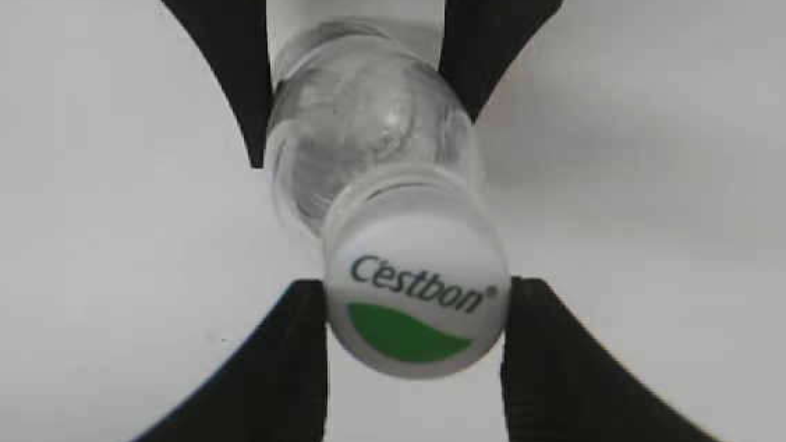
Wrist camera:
In the camera's frame, what displacement brings the white cap at pixel 417,282 to where the bottle at pixel 374,163 is? Give left/right, up/down and forward/back. (Unit: centimeters)
Left: 0.9 centimetres / up: 2.1 centimetres / forward: 2.2 centimetres
Would the white cap at pixel 417,282 be narrow enough to fit between fingers spread 1 centimetre apart?
No
